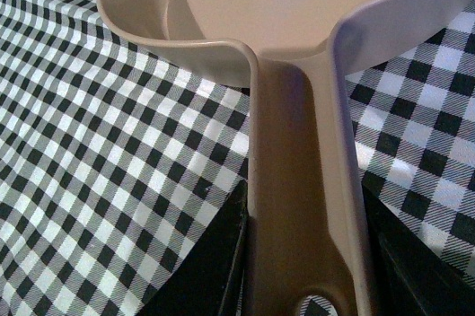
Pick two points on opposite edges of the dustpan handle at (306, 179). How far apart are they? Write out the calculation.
True size ≈ 6.9 cm
Edge pixels: (305, 58), (308, 295)
Size in the image = √((308 - 305)² + (295 - 58)²) = 237 px
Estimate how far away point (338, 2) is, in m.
0.181
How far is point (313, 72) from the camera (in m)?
0.112
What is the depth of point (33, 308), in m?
0.207
